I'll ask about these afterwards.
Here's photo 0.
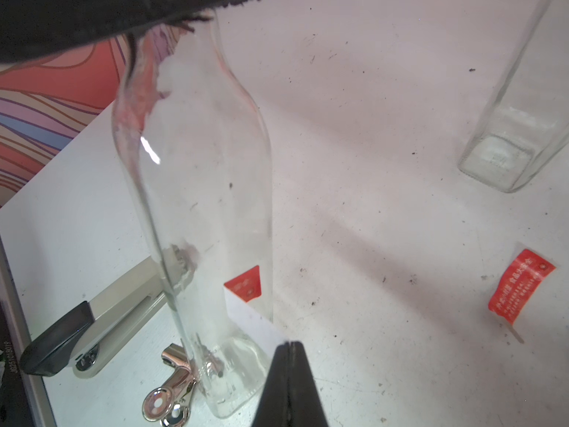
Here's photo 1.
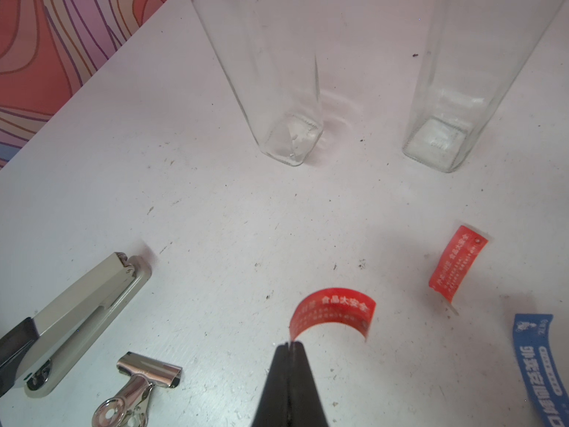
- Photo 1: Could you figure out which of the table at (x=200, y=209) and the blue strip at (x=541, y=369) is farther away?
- The table, by depth.
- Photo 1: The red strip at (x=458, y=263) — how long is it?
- Best guess, 0.055 m.
